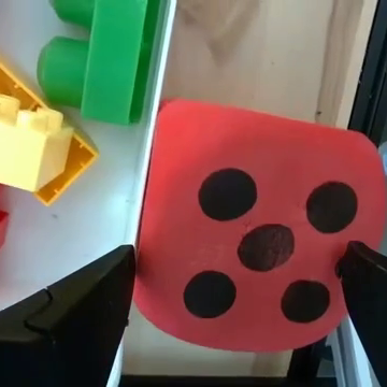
The in-plane displacement between the gripper axis and the red die at (x=261, y=253) amounts to 0.7 centimetres right and 0.3 centimetres up.
